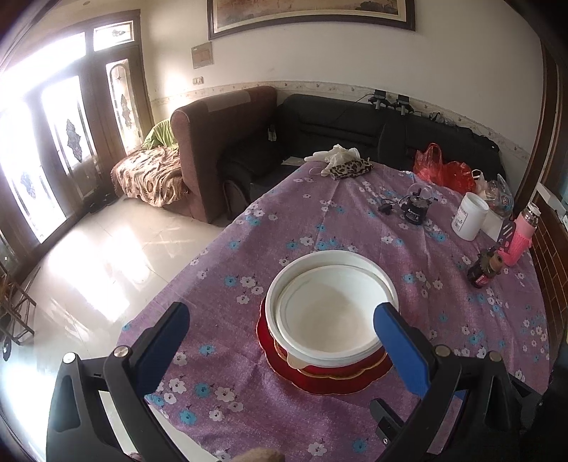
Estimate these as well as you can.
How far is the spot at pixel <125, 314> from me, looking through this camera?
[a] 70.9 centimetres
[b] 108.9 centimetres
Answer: b
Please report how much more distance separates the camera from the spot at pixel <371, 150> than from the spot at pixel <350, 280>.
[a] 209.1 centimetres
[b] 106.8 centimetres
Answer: b
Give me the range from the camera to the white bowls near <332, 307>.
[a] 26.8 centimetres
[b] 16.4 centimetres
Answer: a
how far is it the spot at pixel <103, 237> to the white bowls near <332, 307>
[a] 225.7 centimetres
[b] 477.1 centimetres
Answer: a
